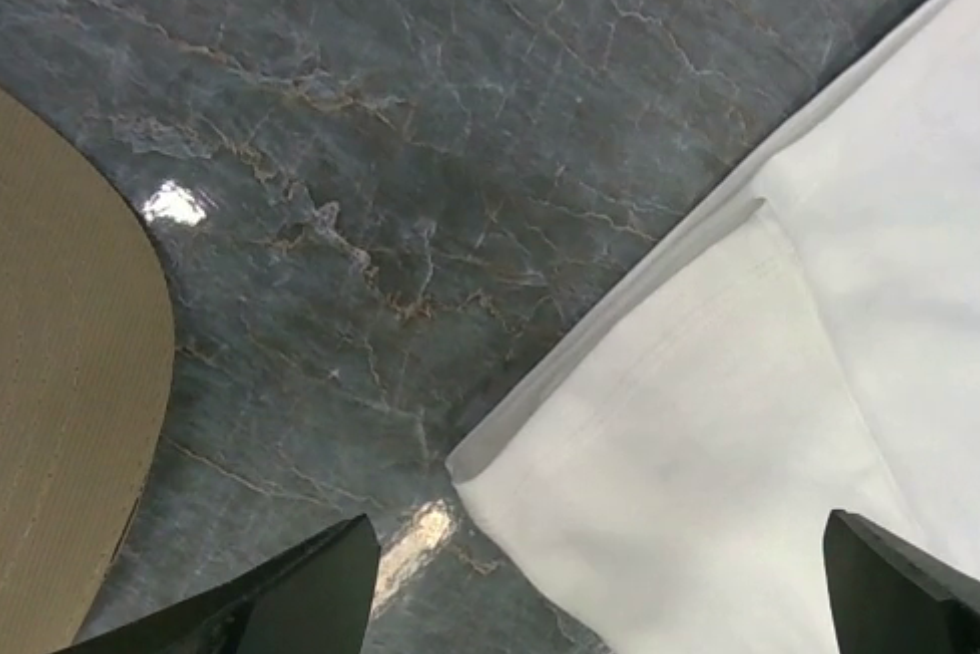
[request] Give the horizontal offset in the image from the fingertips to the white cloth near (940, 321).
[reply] 5.0 inches right
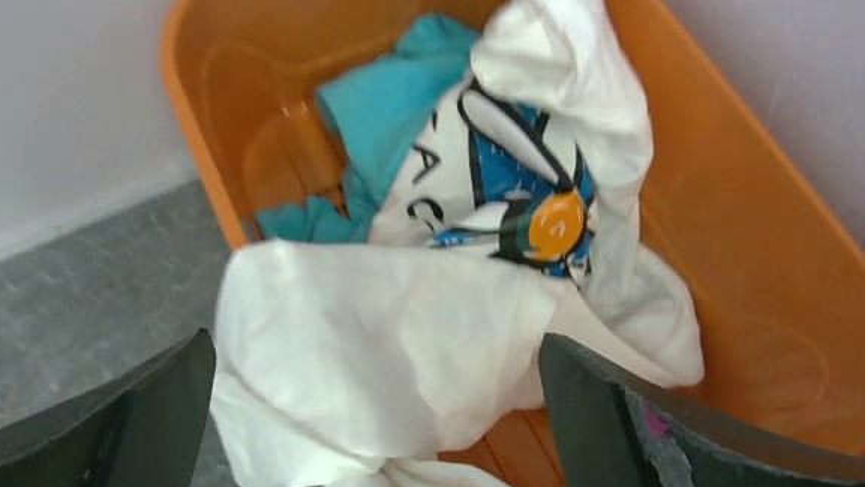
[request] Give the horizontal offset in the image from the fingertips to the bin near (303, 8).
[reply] 1.9 inches left
